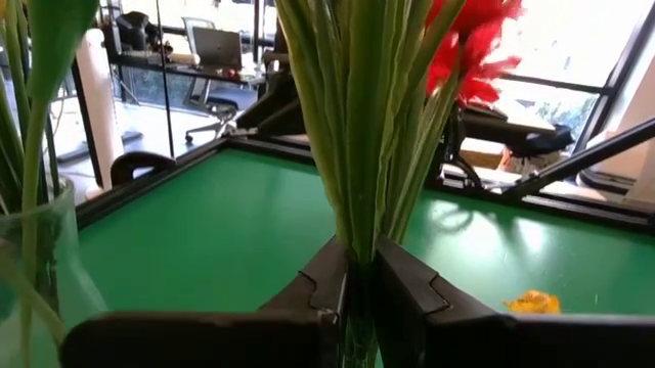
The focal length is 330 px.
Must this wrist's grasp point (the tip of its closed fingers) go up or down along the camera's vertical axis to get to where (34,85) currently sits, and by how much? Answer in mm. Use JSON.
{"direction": "up", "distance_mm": 56}

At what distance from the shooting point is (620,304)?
34.7 centimetres

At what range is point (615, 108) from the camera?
8.843 feet

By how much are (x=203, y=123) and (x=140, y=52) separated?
3.566 feet

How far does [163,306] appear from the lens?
10.88 inches

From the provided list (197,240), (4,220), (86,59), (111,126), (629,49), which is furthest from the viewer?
(629,49)

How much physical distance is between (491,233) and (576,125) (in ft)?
10.74

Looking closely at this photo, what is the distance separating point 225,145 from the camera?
606mm

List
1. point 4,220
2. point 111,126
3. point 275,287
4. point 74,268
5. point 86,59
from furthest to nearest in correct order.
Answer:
1. point 111,126
2. point 86,59
3. point 275,287
4. point 74,268
5. point 4,220

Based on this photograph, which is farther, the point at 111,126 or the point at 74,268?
the point at 111,126

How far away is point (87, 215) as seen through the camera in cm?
36.1

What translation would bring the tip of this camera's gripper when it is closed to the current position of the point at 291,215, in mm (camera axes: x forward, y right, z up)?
(318, -61, -17)

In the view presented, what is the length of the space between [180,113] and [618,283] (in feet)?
11.03

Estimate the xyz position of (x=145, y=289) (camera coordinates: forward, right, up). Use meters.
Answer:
(0.290, -0.163, -0.090)

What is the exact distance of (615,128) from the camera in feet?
8.66

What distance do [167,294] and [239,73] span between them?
1.86m

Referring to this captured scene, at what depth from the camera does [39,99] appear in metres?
0.12

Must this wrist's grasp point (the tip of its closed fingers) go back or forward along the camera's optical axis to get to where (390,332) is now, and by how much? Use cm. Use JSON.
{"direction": "back", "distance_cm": 3.2}

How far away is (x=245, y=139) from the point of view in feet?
2.06

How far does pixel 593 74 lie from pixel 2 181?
3.68 metres

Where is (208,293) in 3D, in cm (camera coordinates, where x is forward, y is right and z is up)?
(29.4, -10.9, -9.5)

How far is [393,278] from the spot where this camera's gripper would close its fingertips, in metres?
0.04

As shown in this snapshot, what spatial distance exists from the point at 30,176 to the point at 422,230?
388 mm

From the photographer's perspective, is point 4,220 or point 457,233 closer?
point 4,220

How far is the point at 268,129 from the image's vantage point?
0.36 metres

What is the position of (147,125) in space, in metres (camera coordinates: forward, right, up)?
(3.151, -1.749, 0.596)

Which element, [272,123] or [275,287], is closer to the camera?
[275,287]
